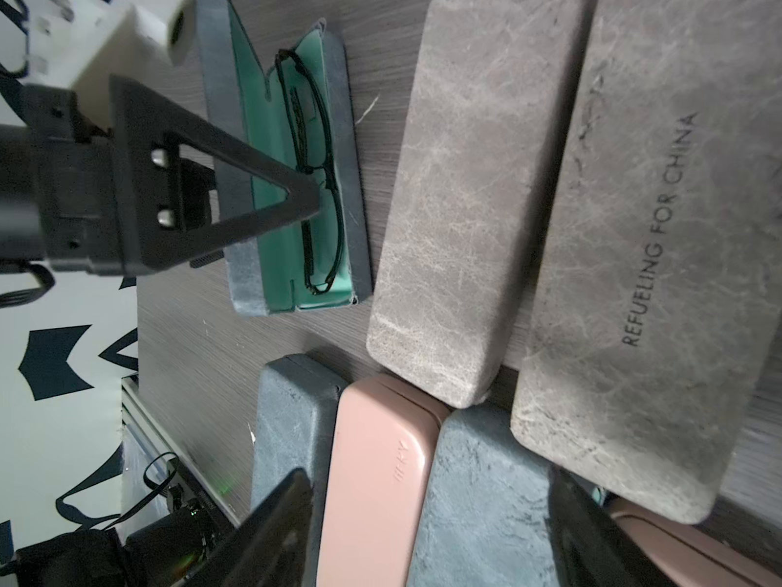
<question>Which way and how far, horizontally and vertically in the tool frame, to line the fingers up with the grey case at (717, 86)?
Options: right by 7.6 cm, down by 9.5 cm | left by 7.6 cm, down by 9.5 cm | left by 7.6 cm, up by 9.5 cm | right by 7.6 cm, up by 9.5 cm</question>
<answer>right by 7.6 cm, up by 9.5 cm</answer>
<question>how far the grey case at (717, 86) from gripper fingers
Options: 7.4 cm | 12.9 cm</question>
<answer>12.9 cm</answer>
